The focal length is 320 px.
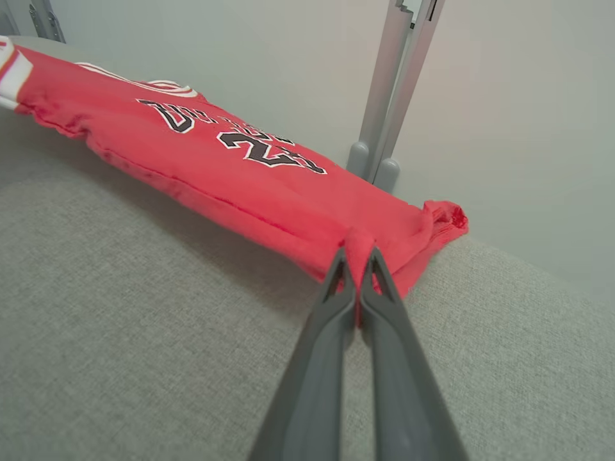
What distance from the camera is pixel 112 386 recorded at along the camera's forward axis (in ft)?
0.53

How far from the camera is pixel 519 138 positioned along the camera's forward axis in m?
0.43

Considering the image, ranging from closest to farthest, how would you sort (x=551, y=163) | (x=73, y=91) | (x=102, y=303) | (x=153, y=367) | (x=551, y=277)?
1. (x=153, y=367)
2. (x=102, y=303)
3. (x=73, y=91)
4. (x=551, y=277)
5. (x=551, y=163)

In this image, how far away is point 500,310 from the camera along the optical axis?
0.733 ft

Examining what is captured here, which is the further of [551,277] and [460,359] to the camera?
[551,277]

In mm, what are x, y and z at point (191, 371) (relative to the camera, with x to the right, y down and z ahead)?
(-59, 73, 170)

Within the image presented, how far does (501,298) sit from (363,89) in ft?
1.45

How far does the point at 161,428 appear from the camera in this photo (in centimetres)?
15.2

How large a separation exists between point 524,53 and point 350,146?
33.0 centimetres

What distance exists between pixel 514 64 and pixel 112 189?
48.5cm

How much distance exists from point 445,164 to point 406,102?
0.13m

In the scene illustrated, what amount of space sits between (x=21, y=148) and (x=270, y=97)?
0.48 meters

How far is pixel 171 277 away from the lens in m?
0.21

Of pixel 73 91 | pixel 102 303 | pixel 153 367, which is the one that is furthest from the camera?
pixel 73 91

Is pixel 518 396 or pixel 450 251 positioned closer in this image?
pixel 518 396

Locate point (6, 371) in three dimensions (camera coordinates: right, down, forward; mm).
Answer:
(-146, 68, 164)

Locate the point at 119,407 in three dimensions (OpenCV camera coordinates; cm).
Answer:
(-8.8, 8.3, 15.7)

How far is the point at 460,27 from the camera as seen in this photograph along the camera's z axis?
0.40m

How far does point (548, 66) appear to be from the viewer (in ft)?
1.20

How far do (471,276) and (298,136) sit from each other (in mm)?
530

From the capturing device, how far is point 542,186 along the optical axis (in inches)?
17.61

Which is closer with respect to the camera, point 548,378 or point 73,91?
point 548,378

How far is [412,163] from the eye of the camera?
0.56 m
